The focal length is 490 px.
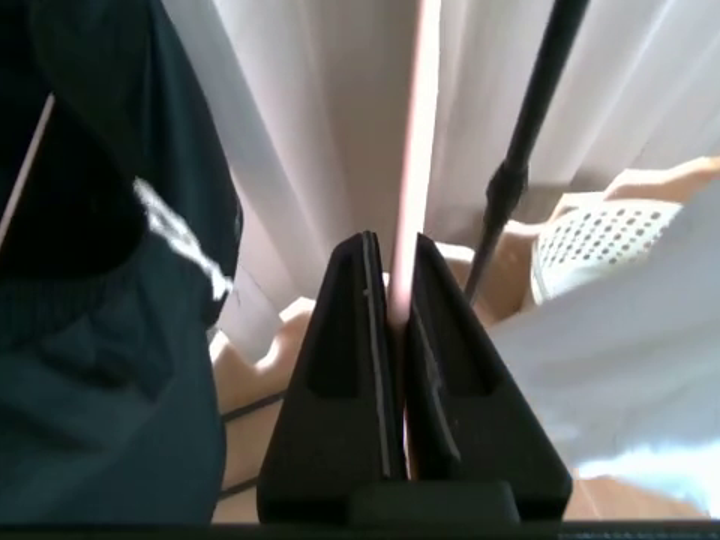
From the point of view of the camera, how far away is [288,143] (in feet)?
2.136

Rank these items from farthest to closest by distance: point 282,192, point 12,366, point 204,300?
point 282,192
point 204,300
point 12,366

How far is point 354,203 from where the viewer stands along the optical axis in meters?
0.941

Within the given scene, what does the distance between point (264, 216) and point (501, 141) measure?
17.39 inches

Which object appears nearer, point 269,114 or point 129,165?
point 129,165

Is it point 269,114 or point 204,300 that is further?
point 269,114

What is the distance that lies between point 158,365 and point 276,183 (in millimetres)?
429

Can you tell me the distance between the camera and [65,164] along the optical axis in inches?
12.08

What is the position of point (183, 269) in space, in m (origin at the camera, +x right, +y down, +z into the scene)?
(-0.135, -0.001, 0.370)

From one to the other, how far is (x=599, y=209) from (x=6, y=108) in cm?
100.6

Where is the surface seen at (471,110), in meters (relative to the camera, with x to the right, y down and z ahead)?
(0.188, -0.272, 0.836)

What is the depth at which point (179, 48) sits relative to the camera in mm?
408

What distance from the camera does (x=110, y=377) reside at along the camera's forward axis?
0.285 m

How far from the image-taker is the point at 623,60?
0.804m

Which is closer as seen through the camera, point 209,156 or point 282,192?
point 209,156

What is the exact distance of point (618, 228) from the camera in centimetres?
107.3

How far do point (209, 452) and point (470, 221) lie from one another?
0.825 meters

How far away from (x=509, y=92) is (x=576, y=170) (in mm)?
459

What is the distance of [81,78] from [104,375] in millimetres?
191

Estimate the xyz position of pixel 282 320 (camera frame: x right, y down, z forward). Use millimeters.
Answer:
(-195, 124, 1228)

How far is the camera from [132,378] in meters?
0.299

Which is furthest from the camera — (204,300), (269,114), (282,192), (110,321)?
(282,192)

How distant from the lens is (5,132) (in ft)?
0.919
